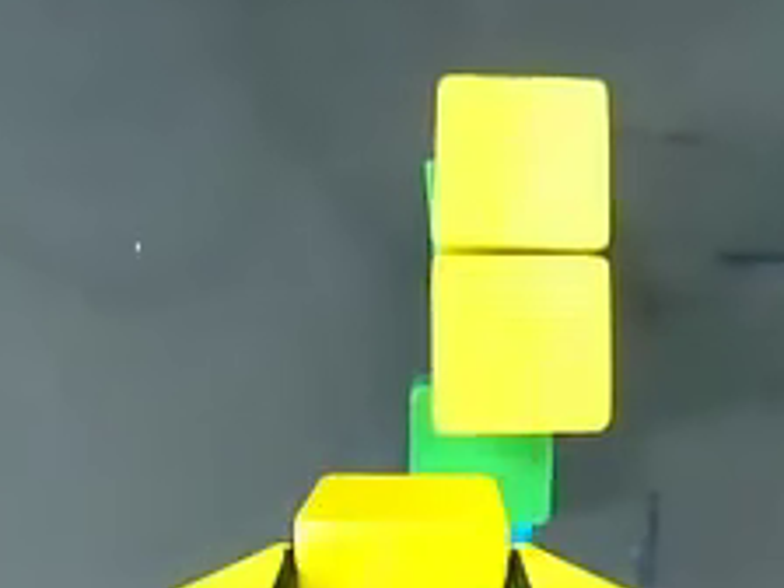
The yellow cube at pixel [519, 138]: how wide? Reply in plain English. I'd say 29 millimeters.
